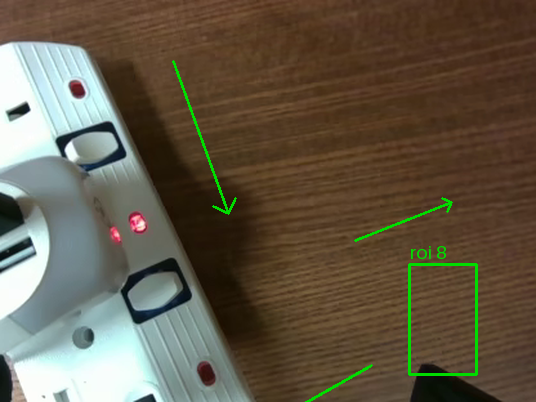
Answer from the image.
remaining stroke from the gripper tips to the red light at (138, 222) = 2 in
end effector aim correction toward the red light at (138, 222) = Left: 1 in / up: 1 in
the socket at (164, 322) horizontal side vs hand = Left
